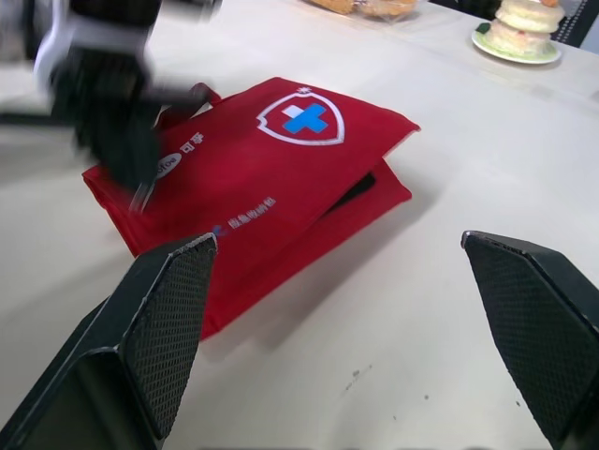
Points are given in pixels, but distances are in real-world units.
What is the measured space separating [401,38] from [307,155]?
1.272 feet

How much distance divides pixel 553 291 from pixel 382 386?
14.5 centimetres

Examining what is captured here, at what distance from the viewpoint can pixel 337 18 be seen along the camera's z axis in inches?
22.29

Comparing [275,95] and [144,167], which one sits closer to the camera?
[144,167]

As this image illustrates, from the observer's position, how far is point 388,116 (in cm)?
25.9

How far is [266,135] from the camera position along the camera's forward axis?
10.02 inches

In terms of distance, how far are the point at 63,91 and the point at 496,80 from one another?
0.472 metres

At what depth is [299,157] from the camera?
0.789ft

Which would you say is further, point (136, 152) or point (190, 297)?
point (136, 152)

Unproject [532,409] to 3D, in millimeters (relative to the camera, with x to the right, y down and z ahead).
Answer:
(48, 39, 74)

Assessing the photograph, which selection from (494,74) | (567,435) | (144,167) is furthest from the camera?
(494,74)

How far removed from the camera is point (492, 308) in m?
0.089

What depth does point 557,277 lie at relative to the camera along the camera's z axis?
0.224 ft

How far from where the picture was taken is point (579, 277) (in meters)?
0.068

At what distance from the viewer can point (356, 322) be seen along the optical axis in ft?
0.710

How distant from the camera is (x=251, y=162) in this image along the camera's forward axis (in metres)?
0.239

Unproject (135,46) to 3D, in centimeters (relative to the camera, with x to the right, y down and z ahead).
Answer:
(-9.7, -10.3, 21.3)

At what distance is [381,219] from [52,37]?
0.770ft

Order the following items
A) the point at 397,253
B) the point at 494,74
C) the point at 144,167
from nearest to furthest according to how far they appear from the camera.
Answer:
the point at 144,167 < the point at 397,253 < the point at 494,74

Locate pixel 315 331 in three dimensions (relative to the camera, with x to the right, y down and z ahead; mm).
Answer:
(9, 64, 212)

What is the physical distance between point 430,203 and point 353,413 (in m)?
0.173

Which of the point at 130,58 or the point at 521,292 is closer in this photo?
the point at 521,292

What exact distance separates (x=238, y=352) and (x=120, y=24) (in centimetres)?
19.5
